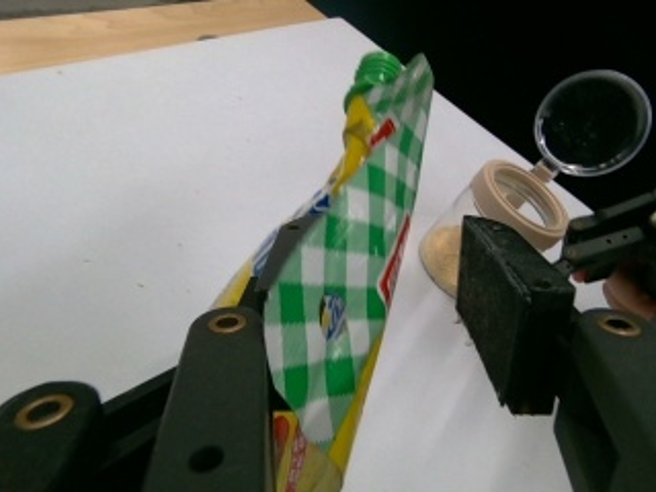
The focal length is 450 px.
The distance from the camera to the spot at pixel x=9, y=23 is 39 centimeters.
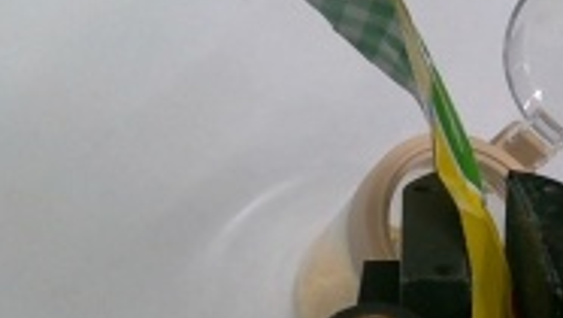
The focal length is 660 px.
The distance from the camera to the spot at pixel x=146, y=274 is 29 centimeters.
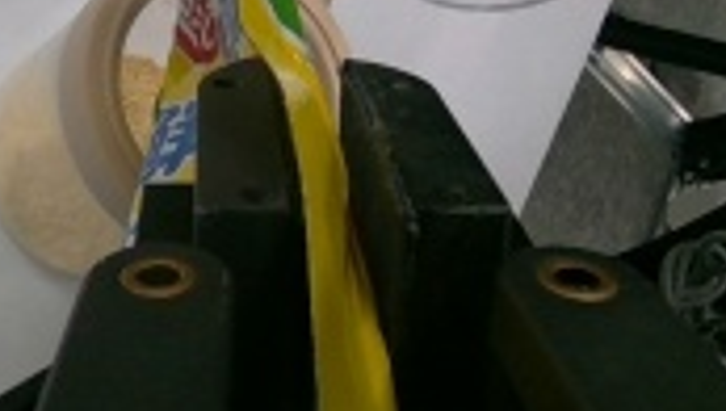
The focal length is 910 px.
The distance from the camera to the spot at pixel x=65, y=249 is 27 centimeters.
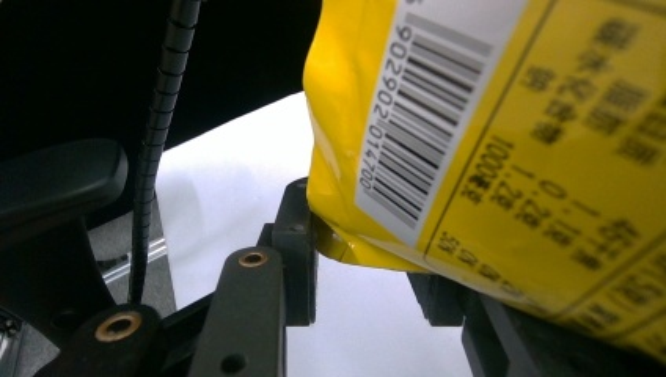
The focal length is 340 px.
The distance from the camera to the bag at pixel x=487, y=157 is 5 centimeters.
